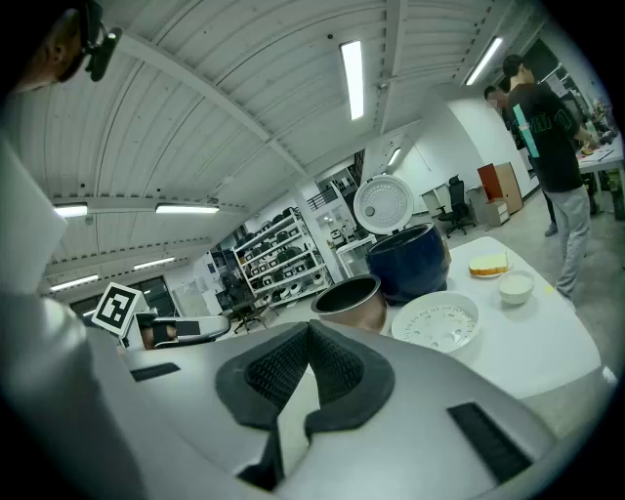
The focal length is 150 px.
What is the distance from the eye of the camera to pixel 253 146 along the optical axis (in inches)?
77.23

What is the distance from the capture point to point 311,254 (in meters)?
3.106

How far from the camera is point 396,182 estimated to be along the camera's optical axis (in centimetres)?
54.8

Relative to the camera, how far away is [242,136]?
1.657 meters

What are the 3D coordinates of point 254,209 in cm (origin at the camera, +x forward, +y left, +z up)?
(377.3, 151.1, 103.5)

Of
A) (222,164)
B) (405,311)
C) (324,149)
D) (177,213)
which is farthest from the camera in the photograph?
(324,149)

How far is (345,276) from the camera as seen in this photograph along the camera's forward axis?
3.474 m

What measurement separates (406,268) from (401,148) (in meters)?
5.133

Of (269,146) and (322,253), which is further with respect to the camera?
(322,253)

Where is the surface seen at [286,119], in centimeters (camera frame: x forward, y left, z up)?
(171.4, 34.2, 184.4)

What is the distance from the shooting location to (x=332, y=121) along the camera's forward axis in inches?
82.54

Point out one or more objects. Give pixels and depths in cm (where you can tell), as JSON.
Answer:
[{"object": "white round perforated steamer tray", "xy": [438, 321], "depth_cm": 27.5}, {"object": "dark blue round rice cooker", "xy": [411, 261], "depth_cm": 36.3}, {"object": "round grey-brown metal inner pot", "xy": [351, 301]}]

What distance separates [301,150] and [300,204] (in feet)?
3.969

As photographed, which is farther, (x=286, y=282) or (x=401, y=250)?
(x=286, y=282)

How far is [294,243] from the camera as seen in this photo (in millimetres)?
3472

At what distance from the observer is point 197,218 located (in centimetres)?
292.9

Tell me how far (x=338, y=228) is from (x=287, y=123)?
154.13 inches

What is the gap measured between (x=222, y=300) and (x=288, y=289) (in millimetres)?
3018
